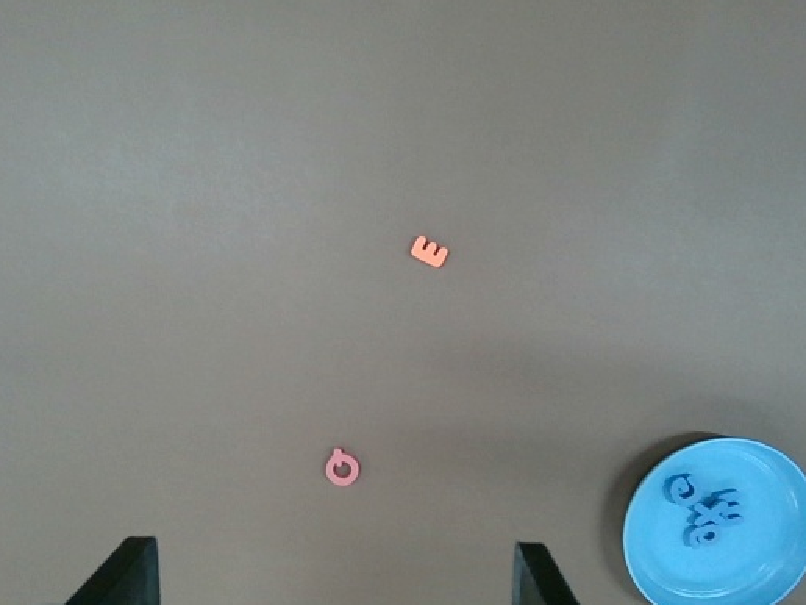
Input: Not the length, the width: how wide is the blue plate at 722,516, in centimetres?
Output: 19.6 cm.
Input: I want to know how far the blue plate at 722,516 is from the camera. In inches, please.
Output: 24.1 in.
